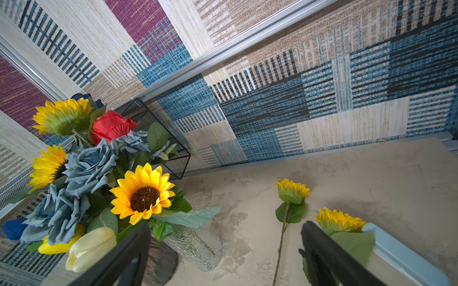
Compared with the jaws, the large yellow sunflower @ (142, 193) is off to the left.
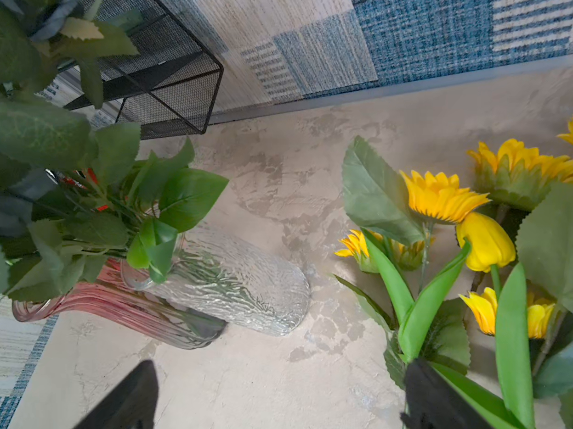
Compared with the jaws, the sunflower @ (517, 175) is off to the right.
